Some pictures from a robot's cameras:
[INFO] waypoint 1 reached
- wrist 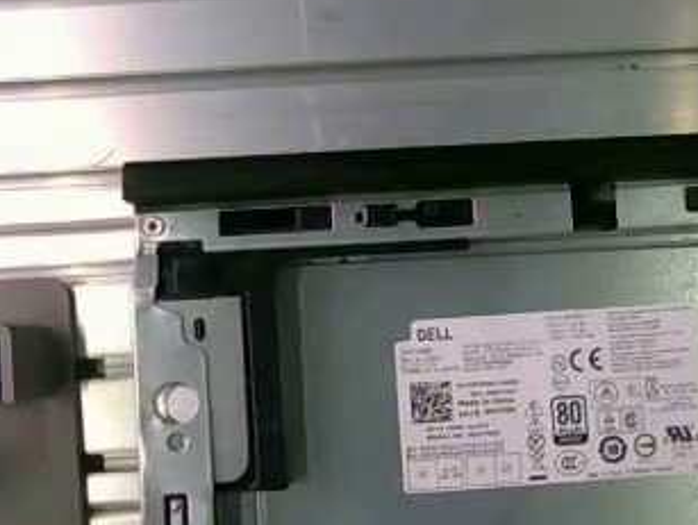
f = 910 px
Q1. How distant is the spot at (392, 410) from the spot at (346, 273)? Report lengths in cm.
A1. 3.5 centimetres.

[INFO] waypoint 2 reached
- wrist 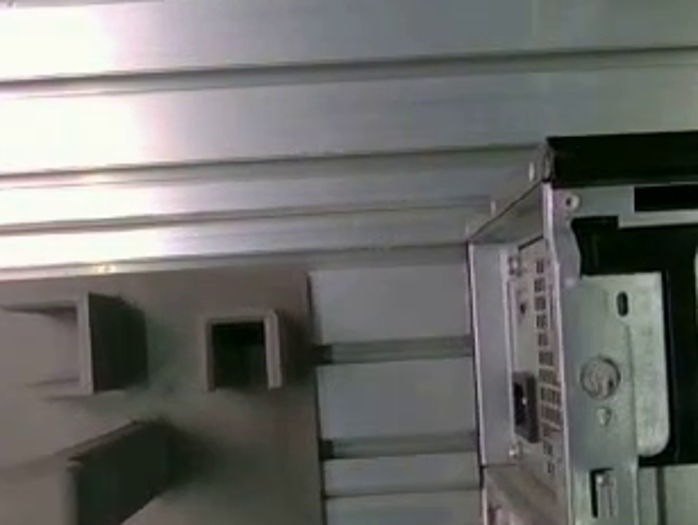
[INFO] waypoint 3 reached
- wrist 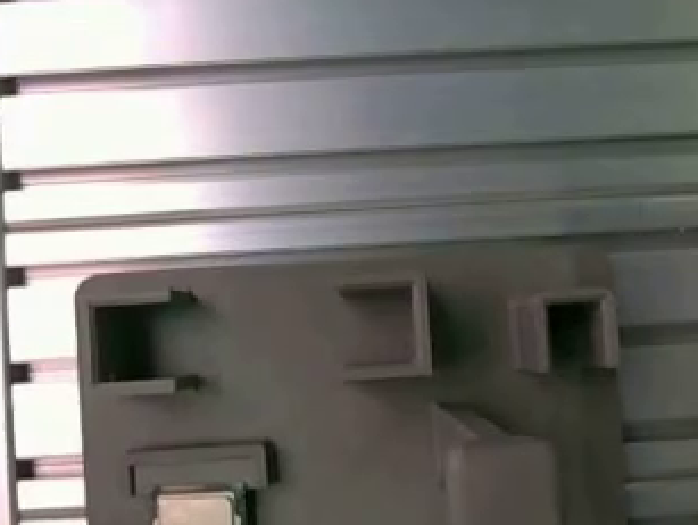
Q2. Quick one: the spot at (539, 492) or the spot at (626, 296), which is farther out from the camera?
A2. The spot at (626, 296).

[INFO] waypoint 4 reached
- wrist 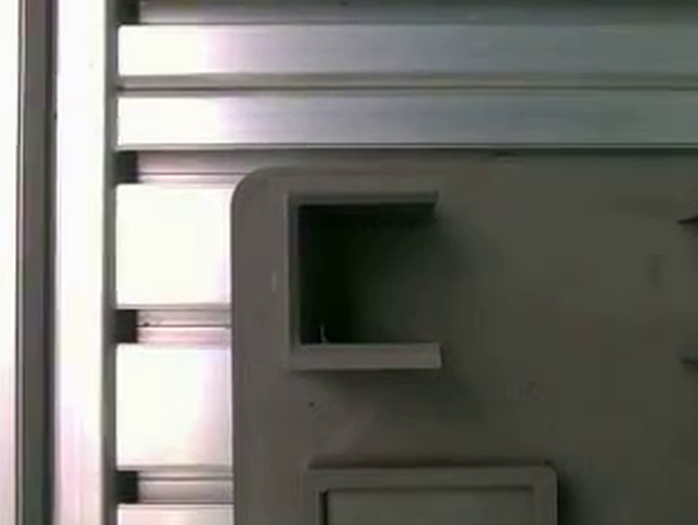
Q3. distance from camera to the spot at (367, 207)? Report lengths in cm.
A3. 19.1 centimetres.

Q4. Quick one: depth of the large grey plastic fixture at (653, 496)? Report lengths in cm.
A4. 21.3 centimetres.

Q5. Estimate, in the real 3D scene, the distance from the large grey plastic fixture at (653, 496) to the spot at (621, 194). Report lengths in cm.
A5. 7.4 centimetres.

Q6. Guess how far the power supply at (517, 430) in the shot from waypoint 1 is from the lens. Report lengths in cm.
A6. 22.0 centimetres.

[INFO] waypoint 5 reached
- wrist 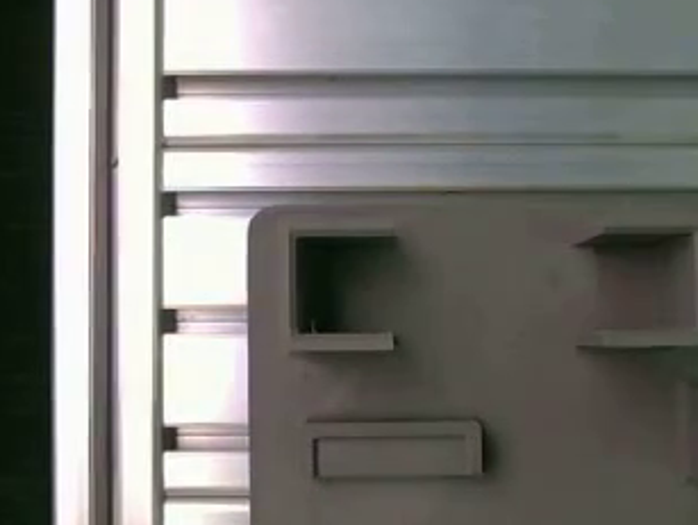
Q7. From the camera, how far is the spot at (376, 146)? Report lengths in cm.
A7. 31.3 centimetres.

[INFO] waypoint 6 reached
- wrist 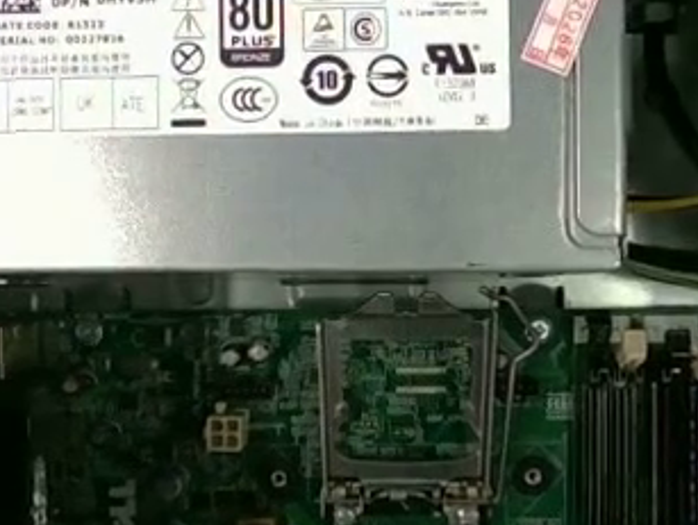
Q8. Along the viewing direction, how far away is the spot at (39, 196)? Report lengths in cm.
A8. 12.6 centimetres.

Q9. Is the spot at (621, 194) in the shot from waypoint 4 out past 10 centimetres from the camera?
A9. Yes.

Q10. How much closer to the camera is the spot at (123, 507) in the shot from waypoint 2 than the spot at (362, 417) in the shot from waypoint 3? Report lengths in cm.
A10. 5.8 centimetres.

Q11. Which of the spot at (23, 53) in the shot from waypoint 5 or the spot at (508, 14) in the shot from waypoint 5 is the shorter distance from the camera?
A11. The spot at (508, 14) in the shot from waypoint 5.

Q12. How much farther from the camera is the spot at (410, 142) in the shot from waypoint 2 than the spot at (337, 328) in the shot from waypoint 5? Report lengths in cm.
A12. 8.6 centimetres.

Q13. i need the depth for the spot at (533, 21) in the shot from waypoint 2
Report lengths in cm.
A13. 39.0 centimetres.

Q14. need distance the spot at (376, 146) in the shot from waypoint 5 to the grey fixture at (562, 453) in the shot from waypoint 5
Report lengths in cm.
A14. 12.1 centimetres.

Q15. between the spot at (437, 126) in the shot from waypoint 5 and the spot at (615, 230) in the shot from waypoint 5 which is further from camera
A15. The spot at (437, 126) in the shot from waypoint 5.

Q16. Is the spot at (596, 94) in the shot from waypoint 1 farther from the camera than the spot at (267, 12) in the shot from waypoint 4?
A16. Yes.

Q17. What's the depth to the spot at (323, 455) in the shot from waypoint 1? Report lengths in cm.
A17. 22.0 centimetres.

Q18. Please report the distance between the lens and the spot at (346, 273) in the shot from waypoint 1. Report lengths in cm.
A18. 22.3 centimetres.

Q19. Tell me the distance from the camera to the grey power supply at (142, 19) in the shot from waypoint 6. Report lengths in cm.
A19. 12.6 centimetres.

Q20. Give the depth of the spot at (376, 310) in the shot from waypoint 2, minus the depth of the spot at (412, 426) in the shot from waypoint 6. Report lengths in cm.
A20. 11.8 centimetres.

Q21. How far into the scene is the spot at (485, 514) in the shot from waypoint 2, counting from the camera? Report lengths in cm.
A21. 36.3 centimetres.

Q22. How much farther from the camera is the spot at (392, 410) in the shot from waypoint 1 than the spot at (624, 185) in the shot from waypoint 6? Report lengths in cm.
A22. 9.7 centimetres.

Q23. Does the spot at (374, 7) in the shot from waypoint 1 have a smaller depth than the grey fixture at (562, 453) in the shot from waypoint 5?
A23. No.

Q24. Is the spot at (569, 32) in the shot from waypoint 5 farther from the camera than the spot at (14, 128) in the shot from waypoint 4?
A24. Yes.

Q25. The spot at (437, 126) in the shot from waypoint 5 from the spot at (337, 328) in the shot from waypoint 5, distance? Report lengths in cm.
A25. 7.8 centimetres.

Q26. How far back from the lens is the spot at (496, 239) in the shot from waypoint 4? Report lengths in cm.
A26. 21.9 centimetres.

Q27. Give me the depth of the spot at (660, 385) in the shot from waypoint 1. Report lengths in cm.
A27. 22.1 centimetres.

